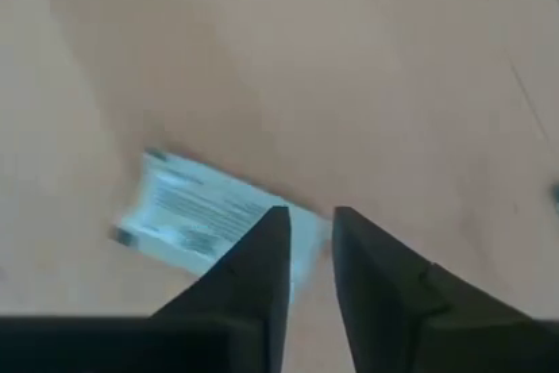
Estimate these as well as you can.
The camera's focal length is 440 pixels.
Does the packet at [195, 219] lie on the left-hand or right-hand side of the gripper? Left, I think.
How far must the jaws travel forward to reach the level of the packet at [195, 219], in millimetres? That'd be 26 millimetres.
